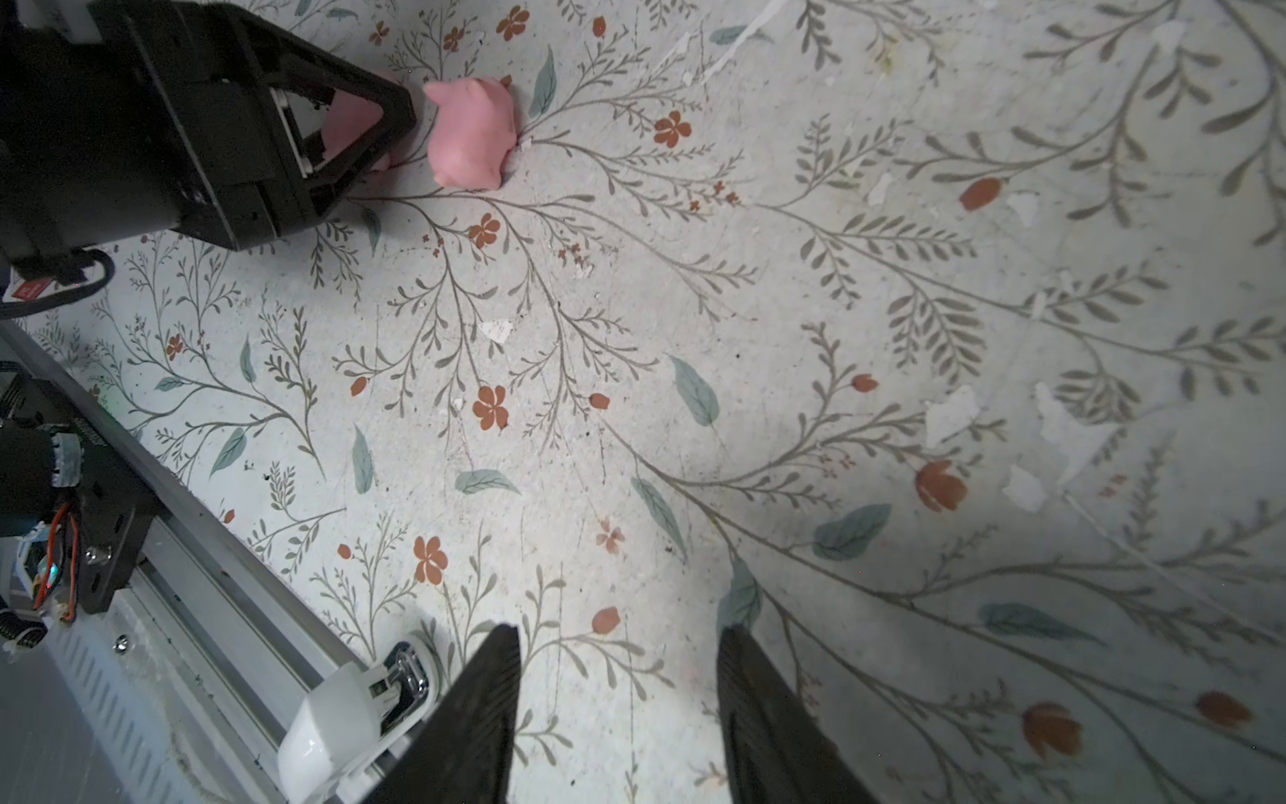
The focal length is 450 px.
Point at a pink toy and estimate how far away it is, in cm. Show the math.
Pixel: (475, 135)
Opposite edges: (430, 136), (515, 132)
Span in the image = sqrt((515 - 430)^2 + (136 - 132)^2) = 85 px
True span ≈ 3.4 cm
Distance from the camera = focal length * true span / span in the image = 450 * 3.4 / 85 = 18.0 cm
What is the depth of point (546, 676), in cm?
15.8
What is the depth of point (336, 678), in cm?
15.0
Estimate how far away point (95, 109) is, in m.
0.134
